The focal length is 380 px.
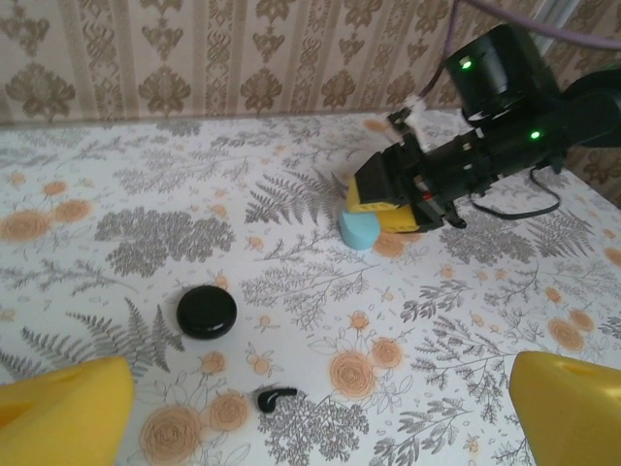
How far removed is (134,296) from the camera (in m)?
0.33

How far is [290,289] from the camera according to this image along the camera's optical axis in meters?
0.37

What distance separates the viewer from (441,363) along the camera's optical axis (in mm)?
351

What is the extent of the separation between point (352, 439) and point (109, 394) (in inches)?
10.10

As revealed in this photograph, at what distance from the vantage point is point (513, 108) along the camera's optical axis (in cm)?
33.8

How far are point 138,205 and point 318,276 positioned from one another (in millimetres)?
204

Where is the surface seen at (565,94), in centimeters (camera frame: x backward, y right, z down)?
(-29.6, 19.9, -11.0)

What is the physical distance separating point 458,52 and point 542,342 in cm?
30.7

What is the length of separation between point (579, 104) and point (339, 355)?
27.8cm

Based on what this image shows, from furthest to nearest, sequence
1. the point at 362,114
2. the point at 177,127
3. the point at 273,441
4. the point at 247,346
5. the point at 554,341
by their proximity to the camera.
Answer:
the point at 362,114, the point at 177,127, the point at 554,341, the point at 247,346, the point at 273,441

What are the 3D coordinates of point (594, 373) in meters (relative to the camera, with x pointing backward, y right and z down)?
(-0.074, 0.055, 0.028)

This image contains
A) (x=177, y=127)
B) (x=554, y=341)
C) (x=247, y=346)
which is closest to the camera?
(x=247, y=346)

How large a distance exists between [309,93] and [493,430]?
0.53 meters

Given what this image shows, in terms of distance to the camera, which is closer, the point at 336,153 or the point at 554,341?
the point at 554,341

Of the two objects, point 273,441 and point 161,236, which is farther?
point 161,236

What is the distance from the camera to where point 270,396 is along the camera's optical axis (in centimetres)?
28.6

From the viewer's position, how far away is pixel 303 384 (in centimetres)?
30.8

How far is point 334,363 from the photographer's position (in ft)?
1.07

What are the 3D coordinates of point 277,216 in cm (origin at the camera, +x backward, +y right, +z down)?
(-43.4, -4.2, -2.0)

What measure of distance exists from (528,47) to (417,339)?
0.910ft

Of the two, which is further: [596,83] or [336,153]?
[336,153]

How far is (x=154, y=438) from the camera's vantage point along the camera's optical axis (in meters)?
0.26

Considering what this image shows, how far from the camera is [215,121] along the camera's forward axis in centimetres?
53.4
